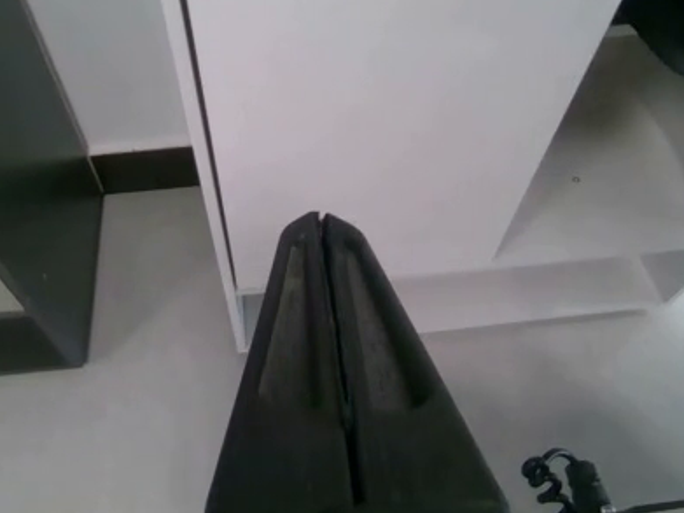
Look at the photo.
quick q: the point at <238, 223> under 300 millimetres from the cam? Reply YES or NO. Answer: NO
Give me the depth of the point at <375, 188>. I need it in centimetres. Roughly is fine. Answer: 43
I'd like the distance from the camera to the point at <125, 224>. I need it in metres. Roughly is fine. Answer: 0.70
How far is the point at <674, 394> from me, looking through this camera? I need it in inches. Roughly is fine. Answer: 25
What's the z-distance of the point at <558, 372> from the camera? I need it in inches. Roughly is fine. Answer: 25
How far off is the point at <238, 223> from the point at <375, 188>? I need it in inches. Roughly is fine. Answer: 4
